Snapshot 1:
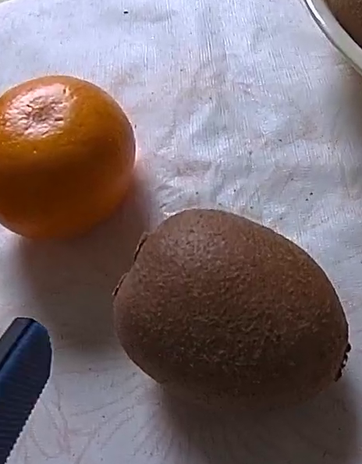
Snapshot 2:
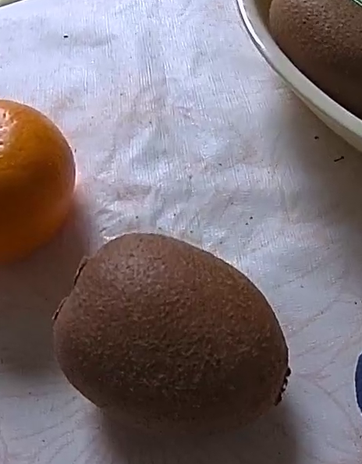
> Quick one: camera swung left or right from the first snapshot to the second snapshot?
right
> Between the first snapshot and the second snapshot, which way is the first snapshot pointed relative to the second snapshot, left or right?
left
